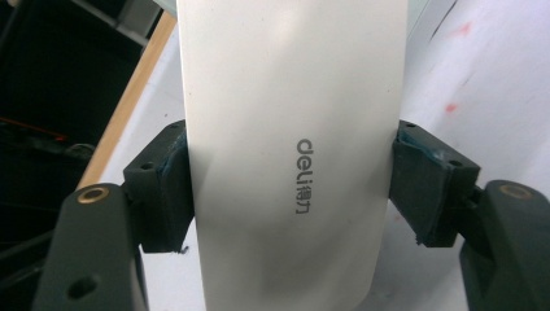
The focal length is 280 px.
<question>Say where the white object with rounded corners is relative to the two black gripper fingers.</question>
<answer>Between the two fingers.</answer>
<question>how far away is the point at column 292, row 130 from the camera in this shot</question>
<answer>roughly 8.6cm</answer>
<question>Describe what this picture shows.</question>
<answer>A black two-fingered gripper is positioned around a white object with rounded corners and grey lettering, above a pale surface with a few red marks.</answer>
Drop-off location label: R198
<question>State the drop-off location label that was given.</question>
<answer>The drop-off location label is R198.</answer>
